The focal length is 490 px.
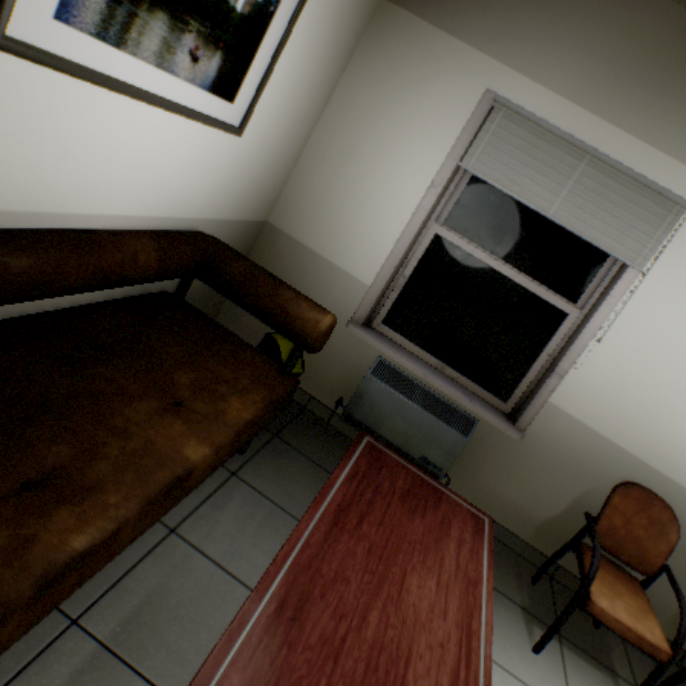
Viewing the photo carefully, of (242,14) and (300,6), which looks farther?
(300,6)

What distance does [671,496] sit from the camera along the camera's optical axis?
9.84ft

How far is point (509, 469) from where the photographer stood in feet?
10.8

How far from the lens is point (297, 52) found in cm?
246

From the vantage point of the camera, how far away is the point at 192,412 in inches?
80.9

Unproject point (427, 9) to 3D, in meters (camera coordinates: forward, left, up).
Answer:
(2.77, -0.52, 2.05)

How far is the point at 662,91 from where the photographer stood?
250cm

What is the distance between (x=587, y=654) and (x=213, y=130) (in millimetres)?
3457

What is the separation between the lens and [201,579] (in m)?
2.12

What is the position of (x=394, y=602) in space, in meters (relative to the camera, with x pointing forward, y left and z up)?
(1.74, -0.18, -0.86)

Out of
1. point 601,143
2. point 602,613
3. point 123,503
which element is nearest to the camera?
point 123,503

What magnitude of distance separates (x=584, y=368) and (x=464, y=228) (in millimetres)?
1174

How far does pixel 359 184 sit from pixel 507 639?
2738 mm

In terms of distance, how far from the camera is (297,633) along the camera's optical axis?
1.48m

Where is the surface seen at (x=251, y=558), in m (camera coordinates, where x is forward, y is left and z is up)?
(2.32, 0.39, -0.93)

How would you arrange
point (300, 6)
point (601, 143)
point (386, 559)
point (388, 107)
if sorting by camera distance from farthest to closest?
point (388, 107), point (601, 143), point (300, 6), point (386, 559)

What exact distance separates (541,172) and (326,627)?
8.32ft

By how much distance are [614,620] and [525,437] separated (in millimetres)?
1061

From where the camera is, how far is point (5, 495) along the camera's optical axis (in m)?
1.41

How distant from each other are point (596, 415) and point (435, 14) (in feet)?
8.81

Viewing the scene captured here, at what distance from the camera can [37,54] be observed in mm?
1379

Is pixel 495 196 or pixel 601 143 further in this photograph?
pixel 495 196

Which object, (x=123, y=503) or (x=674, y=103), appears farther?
(x=674, y=103)
